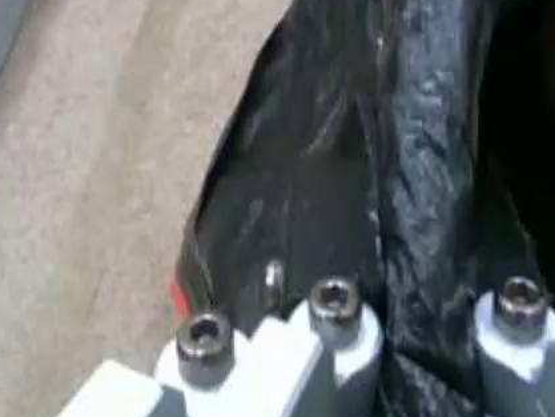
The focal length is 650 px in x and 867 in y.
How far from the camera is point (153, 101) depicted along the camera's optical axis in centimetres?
57.8

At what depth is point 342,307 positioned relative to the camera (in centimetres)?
9.5

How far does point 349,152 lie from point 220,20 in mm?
518

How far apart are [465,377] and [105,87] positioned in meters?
0.545

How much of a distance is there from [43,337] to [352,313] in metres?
0.430

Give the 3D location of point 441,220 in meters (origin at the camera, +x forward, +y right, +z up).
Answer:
(0.099, 0.025, -0.001)

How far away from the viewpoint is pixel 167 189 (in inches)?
20.74

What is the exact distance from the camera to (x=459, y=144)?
0.101m

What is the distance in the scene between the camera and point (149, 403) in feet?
0.266

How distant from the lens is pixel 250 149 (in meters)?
0.143

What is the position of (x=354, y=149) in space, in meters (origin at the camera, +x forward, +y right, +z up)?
(0.115, 0.014, 0.008)

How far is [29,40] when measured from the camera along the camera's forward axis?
64.9 cm

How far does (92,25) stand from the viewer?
645 millimetres

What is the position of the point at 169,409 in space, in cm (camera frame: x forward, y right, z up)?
(8.4, -1.3, -1.9)

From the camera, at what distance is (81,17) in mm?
652
